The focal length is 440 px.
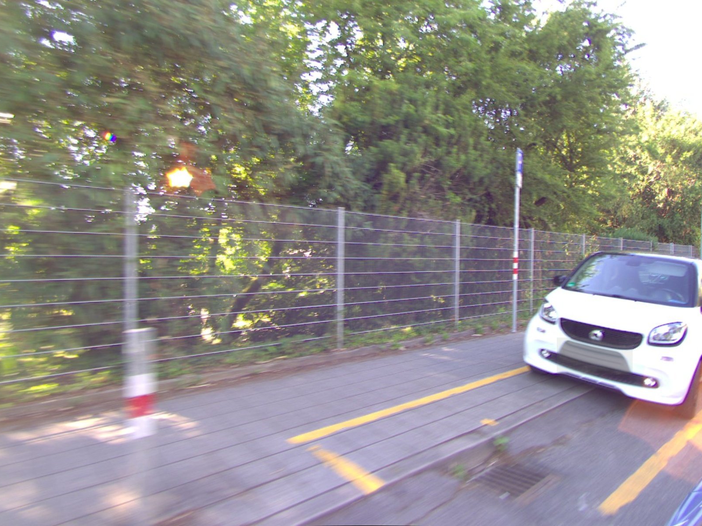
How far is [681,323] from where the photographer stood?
408 centimetres

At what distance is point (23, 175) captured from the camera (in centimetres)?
400

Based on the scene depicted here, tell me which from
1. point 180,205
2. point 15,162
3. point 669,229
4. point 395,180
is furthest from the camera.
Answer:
point 669,229

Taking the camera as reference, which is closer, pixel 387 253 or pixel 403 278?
pixel 387 253

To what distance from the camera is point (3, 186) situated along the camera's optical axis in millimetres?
4086

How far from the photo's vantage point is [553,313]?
16.4ft

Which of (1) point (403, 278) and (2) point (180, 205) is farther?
(1) point (403, 278)

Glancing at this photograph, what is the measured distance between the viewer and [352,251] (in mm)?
7127

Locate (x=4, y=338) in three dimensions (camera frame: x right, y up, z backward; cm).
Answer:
(-334, -70, -436)

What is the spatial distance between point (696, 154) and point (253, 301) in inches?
700

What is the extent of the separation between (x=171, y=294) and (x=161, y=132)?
164 cm

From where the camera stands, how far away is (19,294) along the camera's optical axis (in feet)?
13.4

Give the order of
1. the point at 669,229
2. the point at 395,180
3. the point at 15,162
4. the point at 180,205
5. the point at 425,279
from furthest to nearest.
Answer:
the point at 669,229 → the point at 425,279 → the point at 395,180 → the point at 180,205 → the point at 15,162

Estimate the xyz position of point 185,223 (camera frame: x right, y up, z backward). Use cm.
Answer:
(-188, 43, -504)

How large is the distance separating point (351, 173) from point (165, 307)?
288 centimetres

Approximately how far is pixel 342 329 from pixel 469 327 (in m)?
7.39

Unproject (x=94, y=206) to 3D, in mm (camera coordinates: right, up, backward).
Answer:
(-2468, 523, -4306)

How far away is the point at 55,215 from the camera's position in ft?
14.8

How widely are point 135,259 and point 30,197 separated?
3.16ft

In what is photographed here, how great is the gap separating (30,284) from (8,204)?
706 mm

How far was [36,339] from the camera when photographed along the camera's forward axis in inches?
160

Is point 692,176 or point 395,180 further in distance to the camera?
point 692,176

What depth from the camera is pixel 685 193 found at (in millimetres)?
16711
